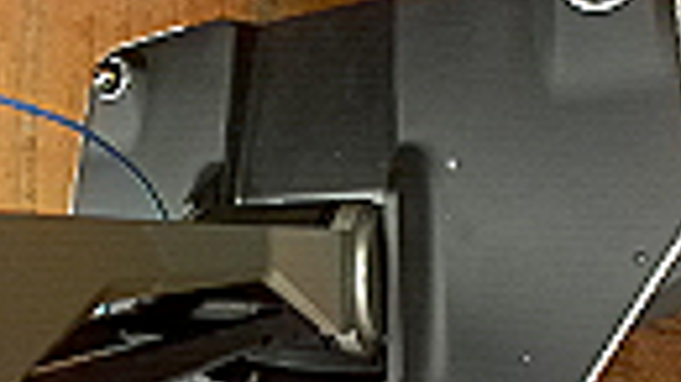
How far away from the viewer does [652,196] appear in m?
0.35

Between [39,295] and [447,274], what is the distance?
304mm

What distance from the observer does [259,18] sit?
0.84 meters

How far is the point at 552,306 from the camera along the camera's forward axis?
1.177ft

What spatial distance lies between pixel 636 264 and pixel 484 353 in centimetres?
12.7

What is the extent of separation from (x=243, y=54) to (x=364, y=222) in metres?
0.29

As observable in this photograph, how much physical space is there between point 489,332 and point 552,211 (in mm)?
106

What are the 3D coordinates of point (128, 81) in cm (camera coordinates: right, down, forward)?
(-25.7, -13.4, 57.1)

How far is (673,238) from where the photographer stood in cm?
34.2

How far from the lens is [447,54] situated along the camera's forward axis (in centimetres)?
43.0

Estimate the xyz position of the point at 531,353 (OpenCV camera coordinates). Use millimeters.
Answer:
(143, 122, 356)

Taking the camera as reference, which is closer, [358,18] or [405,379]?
[405,379]

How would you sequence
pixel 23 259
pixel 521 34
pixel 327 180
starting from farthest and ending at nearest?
pixel 327 180 > pixel 521 34 > pixel 23 259

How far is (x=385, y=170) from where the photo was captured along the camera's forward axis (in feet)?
1.47

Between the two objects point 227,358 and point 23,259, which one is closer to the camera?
point 23,259

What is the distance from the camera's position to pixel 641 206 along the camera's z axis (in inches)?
13.94

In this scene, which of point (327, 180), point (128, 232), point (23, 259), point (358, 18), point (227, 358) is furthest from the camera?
point (358, 18)

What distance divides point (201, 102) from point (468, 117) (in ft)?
0.96

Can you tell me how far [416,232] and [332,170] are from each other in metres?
0.12

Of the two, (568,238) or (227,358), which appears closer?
(227,358)

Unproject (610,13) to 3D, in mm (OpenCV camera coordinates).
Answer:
(218, -144, 390)

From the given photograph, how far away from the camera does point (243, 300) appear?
0.975 feet

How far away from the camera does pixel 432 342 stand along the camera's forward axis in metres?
0.37
